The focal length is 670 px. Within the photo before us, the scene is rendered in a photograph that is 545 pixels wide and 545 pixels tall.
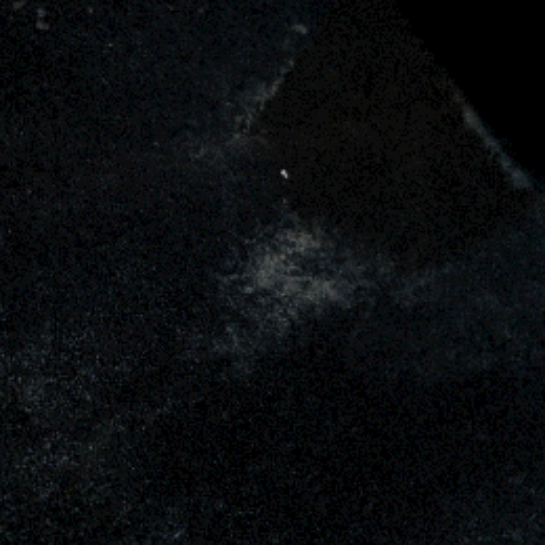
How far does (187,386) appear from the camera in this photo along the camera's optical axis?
10.8 ft

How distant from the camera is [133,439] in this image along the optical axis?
9.75 ft

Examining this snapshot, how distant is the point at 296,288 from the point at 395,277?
816mm

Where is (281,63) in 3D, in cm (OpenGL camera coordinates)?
(2, 151, -515)

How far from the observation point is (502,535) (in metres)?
3.92

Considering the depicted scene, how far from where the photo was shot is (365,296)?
14.2 ft

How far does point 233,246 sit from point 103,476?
5.33 feet

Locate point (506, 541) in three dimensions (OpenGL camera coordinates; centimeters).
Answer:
(122, -147, -391)

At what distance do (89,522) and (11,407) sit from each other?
595mm

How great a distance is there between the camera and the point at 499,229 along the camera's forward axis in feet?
18.1

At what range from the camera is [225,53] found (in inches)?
191

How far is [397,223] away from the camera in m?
4.88

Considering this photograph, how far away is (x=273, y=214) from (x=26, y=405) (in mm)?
2056

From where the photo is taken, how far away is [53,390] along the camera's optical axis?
2.87 metres

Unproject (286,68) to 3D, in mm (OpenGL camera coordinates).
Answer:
(49, 1475, -5155)

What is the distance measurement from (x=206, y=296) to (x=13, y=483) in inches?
58.2

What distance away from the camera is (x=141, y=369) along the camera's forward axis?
318cm
